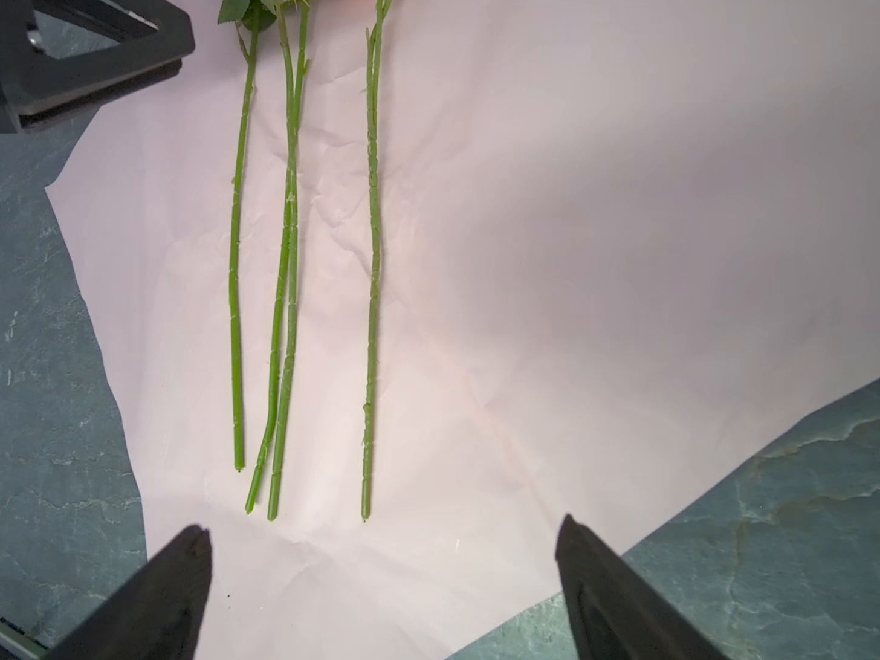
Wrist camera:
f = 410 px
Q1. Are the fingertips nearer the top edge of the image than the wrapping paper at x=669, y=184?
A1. No.

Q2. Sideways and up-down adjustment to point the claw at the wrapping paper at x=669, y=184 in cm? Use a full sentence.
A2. To point right at the wrapping paper, I need to shift 13.9 cm to the right and 5.3 cm up.

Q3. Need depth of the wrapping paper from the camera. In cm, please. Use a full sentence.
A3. From the viewpoint of this photo, the wrapping paper is 19.5 cm away.

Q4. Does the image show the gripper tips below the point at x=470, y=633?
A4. No.

